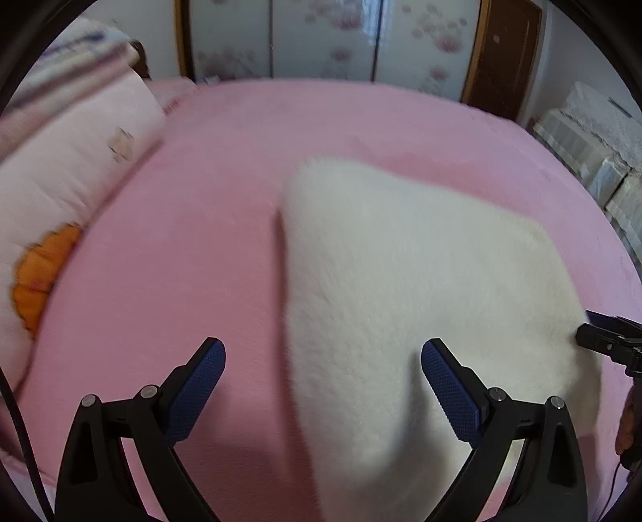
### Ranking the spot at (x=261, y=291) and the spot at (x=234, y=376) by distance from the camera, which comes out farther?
the spot at (x=261, y=291)

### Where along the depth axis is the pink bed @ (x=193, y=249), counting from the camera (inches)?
9.3 inches

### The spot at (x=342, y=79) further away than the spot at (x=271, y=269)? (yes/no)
yes

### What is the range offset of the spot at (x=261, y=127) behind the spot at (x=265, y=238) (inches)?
7.6 inches

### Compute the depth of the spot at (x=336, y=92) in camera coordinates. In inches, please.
25.9 inches

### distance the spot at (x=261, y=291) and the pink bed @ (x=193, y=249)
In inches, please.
3.8 inches

